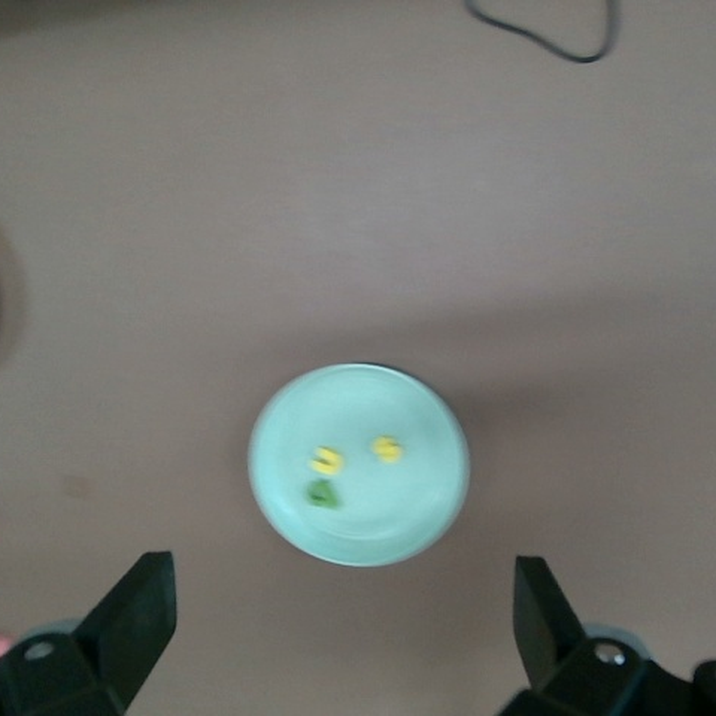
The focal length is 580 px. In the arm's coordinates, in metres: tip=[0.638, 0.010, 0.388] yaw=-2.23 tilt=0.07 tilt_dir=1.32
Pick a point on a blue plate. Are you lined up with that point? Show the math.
Blue plate: pixel (357, 448)
Spot straight below the gripper: (398, 364)
Offset right in the picture ≈ -0.041 m
Offset up in the picture ≈ -0.081 m
Picture right, in the arm's axes = (cos(yaw), sin(yaw)) = (cos(-2.23), sin(-2.23)) = (-0.612, -0.790)
Picture up, in the arm's axes = (-sin(yaw), cos(yaw)) = (0.790, -0.612)
Move = offset right * picture right + offset up * picture up = -0.041 * (-0.612, -0.790) + (-0.081) * (0.790, -0.612) = (-0.039, 0.082) m
Goal = tip + move = (0.638, 0.010) + (-0.039, 0.082) = (0.599, 0.092) m
Length of the move = sqrt((-0.039)^2 + 0.082^2) = 0.091 m
Lined up (within 0.02 m)? 0.091 >= 0.02, so no
